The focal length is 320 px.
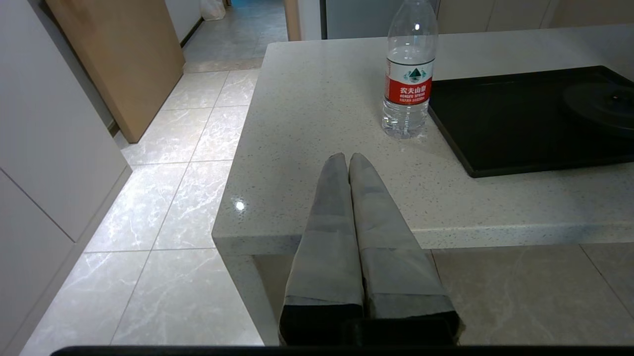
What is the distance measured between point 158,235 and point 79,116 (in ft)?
2.23

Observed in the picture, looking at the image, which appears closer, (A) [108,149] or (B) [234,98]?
(A) [108,149]

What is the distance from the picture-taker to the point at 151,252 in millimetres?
1475

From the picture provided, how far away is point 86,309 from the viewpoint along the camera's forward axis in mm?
1289

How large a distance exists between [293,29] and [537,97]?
90.61 inches

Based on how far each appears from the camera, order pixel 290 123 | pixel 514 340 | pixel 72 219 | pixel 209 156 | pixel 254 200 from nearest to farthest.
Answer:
pixel 254 200
pixel 290 123
pixel 514 340
pixel 72 219
pixel 209 156

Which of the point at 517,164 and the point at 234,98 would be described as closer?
the point at 517,164

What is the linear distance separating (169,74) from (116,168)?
131.0cm

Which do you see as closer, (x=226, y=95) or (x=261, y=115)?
(x=261, y=115)

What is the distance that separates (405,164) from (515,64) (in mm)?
436

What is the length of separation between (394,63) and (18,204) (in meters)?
1.49

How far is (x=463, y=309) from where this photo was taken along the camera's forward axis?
1119 millimetres

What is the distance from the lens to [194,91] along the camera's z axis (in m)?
2.77

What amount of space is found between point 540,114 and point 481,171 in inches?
8.09

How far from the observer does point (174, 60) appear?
2.90 m

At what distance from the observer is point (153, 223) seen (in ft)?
5.27

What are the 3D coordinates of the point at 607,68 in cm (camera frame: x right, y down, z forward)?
(54.3, -21.2, 60.2)

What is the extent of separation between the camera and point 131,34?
2176 millimetres

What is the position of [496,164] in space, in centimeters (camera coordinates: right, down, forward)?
(24.7, -2.3, 44.4)

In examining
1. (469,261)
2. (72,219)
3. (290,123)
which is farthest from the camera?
(72,219)

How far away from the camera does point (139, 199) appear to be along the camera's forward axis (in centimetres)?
174.7

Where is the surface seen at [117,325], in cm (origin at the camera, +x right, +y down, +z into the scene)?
(-78.0, 56.0, 123.1)

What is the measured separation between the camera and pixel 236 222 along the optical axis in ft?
1.28
